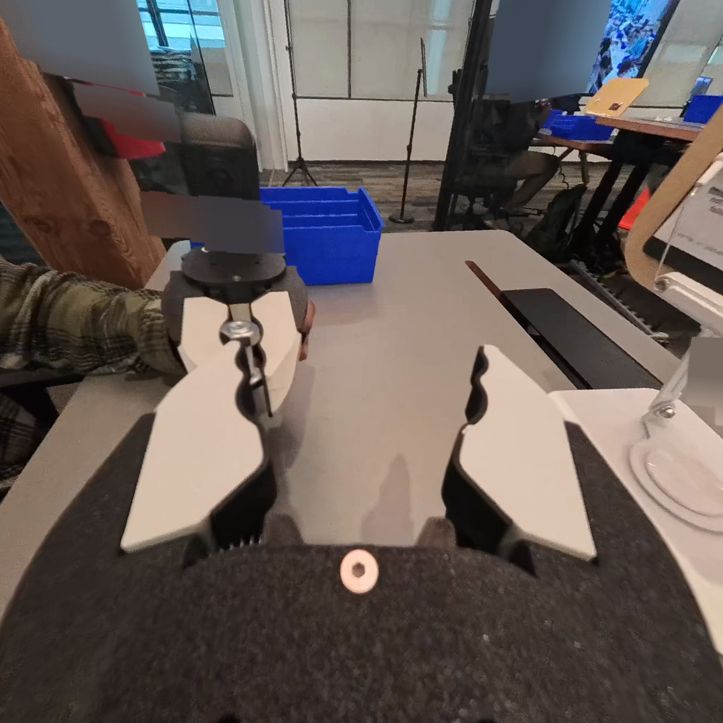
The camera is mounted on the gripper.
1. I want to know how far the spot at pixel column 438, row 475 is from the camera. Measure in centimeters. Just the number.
28
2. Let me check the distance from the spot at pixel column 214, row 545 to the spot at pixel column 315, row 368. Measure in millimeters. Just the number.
321
